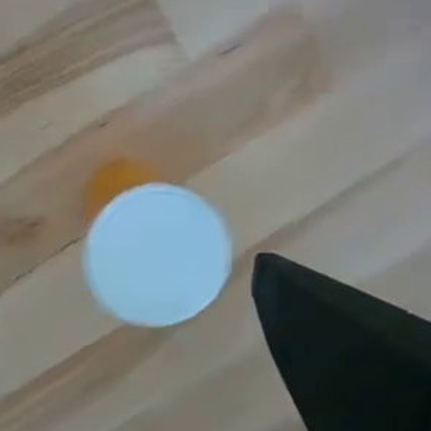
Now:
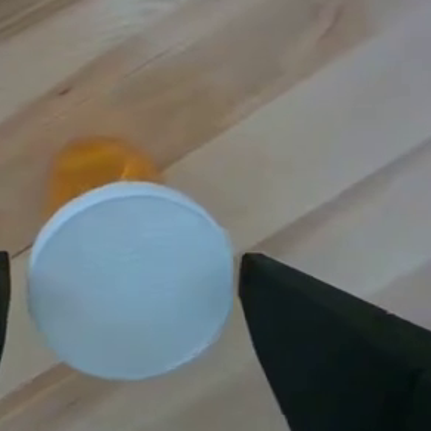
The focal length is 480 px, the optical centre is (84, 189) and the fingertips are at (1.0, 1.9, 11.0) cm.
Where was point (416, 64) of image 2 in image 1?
[370, 109]
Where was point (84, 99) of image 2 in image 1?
[119, 130]
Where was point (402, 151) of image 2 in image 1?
[364, 174]
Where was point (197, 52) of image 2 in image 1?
[203, 98]
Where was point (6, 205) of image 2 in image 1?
[53, 211]
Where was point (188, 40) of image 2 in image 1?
[196, 89]
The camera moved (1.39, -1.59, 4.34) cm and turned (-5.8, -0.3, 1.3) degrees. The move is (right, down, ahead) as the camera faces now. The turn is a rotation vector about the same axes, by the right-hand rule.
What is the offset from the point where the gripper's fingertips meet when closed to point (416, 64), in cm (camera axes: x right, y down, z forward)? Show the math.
In image 1: (370, 109)
Lens distortion: small
Without the rotation = (370, 109) rotated by (5.8, 0.3, -1.3) degrees = (378, 51)
Disparity in x = 378 - 416 = -38 px
Pixels from centre = 378 - 84 = 294 px
Depth = (focal length × move right - pixels from centre × move ahead) / disparity = (480 × 1.39 - 294 × 4.34) / (-38) = (667.2 - 1275.96) / (-38) = -608.76 / (-38) = 16.0 cm
Right of the camera ≈ 11.2 cm
Down from the camera ≈ -4.3 cm
Offset = (right, down, depth) - fingertips = (11.2, -4.3, 16.0) - (1.0, 1.9, 11.0) = (10.2, -6.2, 5.0) cm
Would the fingertips close on that exact spot? no
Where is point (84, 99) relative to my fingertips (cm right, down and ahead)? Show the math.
In image 1: (119, 130)
Lens distortion: small
Without the rotation = (119, 130) rotated by (5.8, 0.3, -1.3) degrees = (120, 79)
Disparity in x = 120 - 84 = 36 px
Pixels from centre = 120 - 84 = 36 px
Depth = (focal length × move right - pixels from centre × move ahead) / disparity = (480 × 1.39 - 36 × 4.34) / 36 = (667.2 - 156.24) / 36 = 510.96 / 36 = 14.2 cm
Right of the camera = (x - centre x) × depth / focal length = (84 - 84) × 14.2 / 480 = 0.0 cm
Down from the camera = (y - centre y) × depth / focal length = (99 - 189) × 14.2 / 480 = -2.7 cm
Offset = (right, down, depth) - fingertips = (0.0, -2.7, 14.2) - (1.0, 1.9, 11.0) = (-1.0, -4.6, 3.2) cm
Would the fingertips close on that exact spot? no
